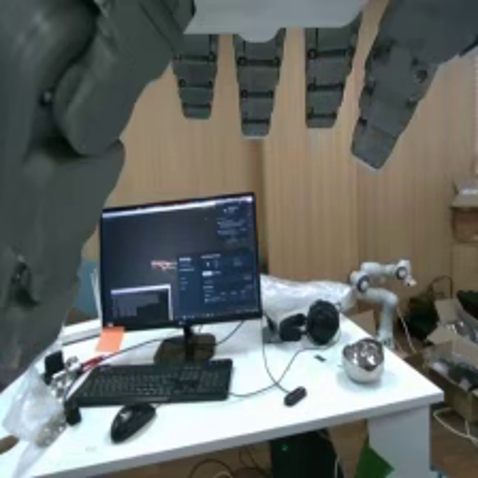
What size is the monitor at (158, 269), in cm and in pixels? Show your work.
Actual span ~ 53.4 cm
Edge pixels: (102, 273), (257, 264)
Apparent span = sqrt((257 - 102)**2 + (273 - 264)**2) = 155 px
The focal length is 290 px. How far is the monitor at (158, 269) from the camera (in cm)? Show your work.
Depth = focal length * actual span / apparent span = 290 * 53.4 / 155 = 99.9 cm
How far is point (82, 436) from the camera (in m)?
0.677
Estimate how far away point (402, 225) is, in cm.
299.4
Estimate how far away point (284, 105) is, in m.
2.491
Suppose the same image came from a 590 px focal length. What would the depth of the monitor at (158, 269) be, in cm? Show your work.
Depth = focal length * actual span / apparent span = 590 * 53.4 / 155 = 203.3 cm
